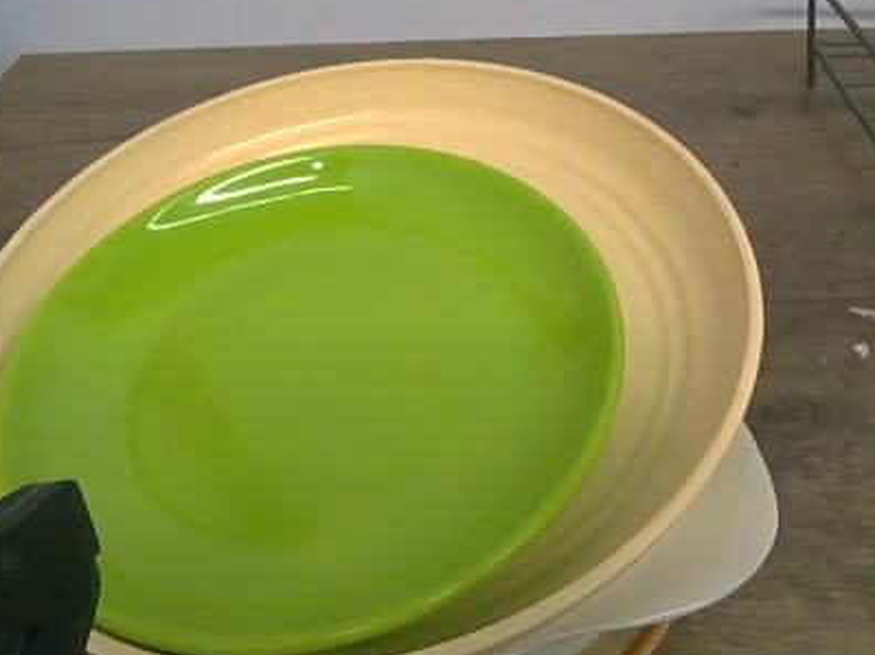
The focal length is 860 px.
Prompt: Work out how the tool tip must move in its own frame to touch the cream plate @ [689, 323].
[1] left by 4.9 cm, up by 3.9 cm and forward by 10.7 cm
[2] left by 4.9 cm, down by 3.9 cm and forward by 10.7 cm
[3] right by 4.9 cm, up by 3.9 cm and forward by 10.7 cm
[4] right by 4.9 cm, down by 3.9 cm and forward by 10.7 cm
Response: 4

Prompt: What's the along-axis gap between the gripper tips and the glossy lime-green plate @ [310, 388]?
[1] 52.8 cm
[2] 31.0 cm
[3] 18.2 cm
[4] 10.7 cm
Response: 4

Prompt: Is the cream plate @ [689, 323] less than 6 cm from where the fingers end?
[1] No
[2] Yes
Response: 1

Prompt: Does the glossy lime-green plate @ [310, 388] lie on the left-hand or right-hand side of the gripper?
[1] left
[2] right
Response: 1

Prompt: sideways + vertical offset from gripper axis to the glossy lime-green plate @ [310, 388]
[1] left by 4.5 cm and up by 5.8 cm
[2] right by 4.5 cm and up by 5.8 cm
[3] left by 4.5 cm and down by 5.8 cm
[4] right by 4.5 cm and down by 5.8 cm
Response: 3

